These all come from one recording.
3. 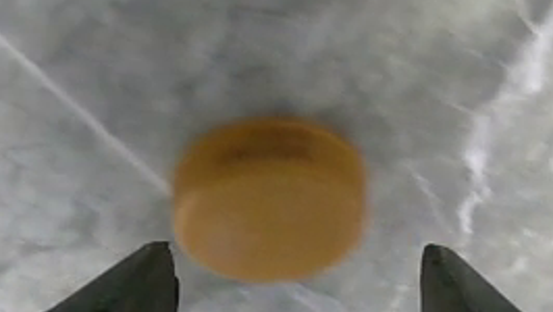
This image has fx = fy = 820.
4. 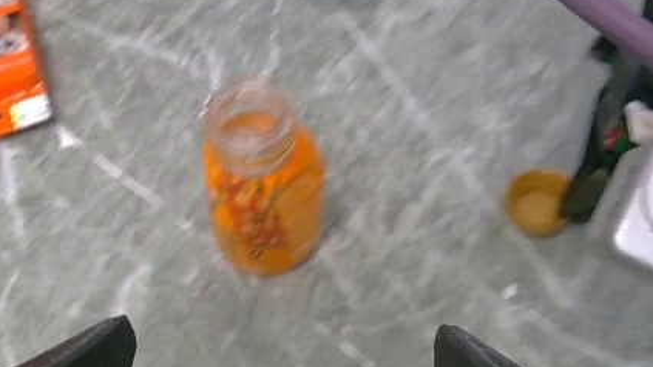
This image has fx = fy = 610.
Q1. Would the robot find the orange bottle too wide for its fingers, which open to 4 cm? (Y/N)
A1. Y

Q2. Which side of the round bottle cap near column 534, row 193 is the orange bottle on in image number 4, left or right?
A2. left

